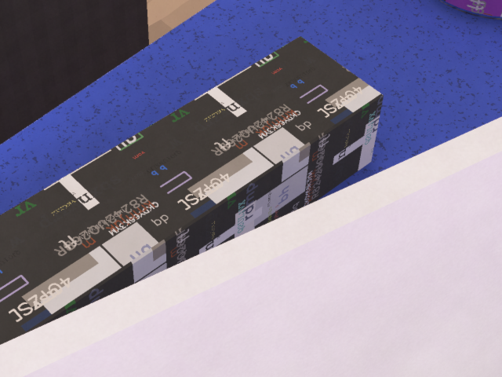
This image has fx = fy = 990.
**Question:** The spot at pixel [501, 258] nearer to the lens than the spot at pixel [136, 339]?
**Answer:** No.

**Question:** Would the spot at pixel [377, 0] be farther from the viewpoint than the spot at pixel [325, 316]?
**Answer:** Yes.

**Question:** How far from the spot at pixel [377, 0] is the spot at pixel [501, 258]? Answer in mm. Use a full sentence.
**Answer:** The segment joining the spot at pixel [501, 258] and the spot at pixel [377, 0] has a length of 284 mm.

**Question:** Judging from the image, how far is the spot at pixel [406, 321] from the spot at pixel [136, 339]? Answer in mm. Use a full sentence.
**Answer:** As the crow flies, the spot at pixel [406, 321] to the spot at pixel [136, 339] is 74 mm.

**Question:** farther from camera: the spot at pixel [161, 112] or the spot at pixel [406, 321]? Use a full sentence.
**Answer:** Between the spot at pixel [161, 112] and the spot at pixel [406, 321], the greater distance from the camera belongs to the spot at pixel [161, 112].

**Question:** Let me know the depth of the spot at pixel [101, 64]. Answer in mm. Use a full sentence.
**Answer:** The z-distance from the camera to the spot at pixel [101, 64] is 927 mm.

